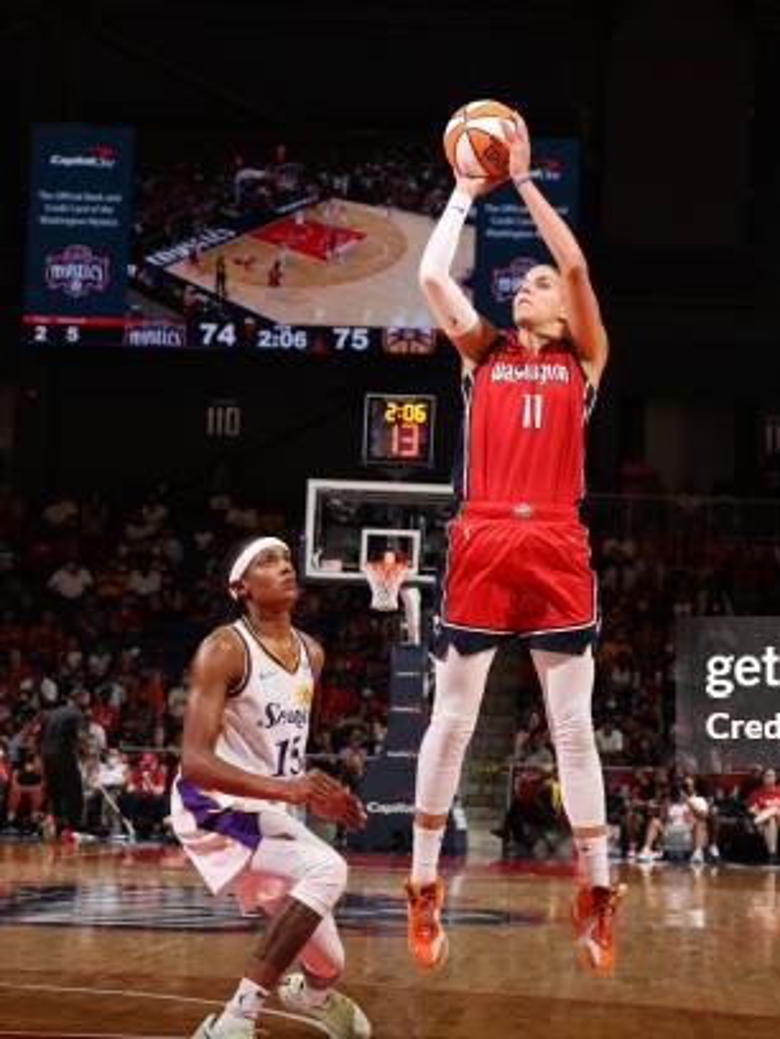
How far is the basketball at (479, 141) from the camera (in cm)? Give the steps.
Endpoints: (482, 99), (482, 181)
Real size ~ 28.6 cm
Size in pixels = 181 - 99 = 82 px
Focal length ~ 1910 px
Depth = focal length * real size / size in pixels = 1910 * 28.6 / 82 = 666.2 cm
